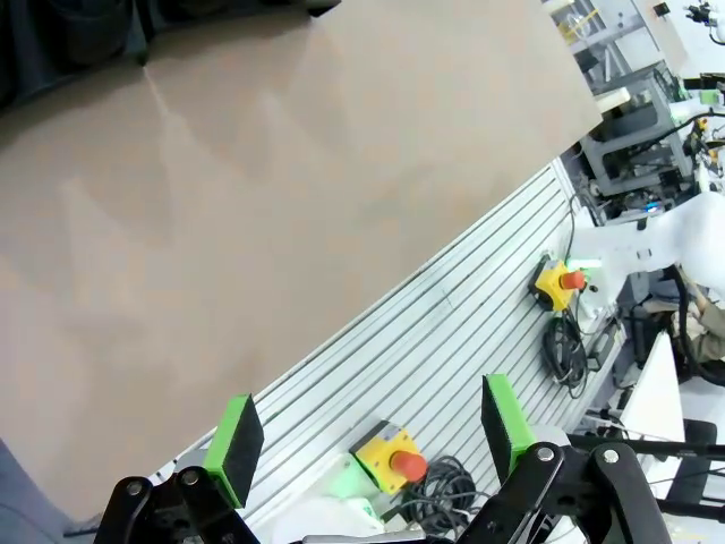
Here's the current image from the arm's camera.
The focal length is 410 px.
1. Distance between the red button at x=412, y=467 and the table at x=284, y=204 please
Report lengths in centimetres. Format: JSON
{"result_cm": 37.0}
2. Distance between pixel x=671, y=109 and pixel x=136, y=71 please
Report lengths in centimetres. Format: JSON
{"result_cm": 295.0}
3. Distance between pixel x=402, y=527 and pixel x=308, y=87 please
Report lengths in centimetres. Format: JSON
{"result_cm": 63.6}
